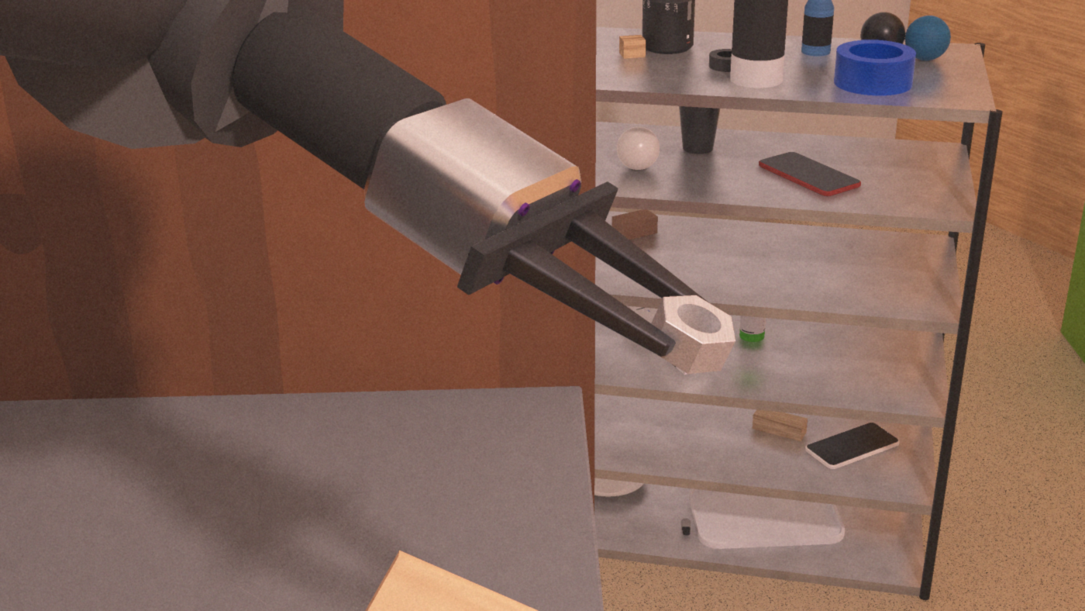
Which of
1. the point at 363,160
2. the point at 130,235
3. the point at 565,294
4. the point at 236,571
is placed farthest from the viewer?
the point at 130,235

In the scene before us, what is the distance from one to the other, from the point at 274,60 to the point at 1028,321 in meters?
2.83

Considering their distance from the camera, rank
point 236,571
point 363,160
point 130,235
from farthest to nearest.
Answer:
point 130,235, point 236,571, point 363,160

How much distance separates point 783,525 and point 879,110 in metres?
0.83

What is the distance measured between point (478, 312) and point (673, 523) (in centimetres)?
147.6

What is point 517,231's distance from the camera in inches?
18.48

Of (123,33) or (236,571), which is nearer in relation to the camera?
(123,33)

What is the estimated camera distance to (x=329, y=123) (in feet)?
1.64

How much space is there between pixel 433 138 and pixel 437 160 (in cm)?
1.1

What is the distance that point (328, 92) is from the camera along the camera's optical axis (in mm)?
499

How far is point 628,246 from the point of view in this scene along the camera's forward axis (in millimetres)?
496

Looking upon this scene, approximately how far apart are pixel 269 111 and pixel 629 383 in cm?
168.5

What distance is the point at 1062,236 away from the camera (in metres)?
3.35

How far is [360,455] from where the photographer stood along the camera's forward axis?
936mm

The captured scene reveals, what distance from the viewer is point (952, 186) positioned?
6.650 ft

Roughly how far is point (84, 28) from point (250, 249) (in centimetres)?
51.0

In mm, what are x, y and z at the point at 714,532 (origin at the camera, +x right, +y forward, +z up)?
(301, 2353, -396)

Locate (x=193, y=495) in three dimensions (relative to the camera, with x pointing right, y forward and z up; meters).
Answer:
(-0.232, 0.896, -0.127)

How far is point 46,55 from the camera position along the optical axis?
0.46 metres

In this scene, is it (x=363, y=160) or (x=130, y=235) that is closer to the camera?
(x=363, y=160)

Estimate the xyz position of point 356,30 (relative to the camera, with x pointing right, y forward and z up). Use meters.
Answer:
(-0.122, 0.884, 0.180)

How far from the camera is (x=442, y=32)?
2.908 ft

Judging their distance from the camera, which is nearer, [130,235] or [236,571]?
[236,571]
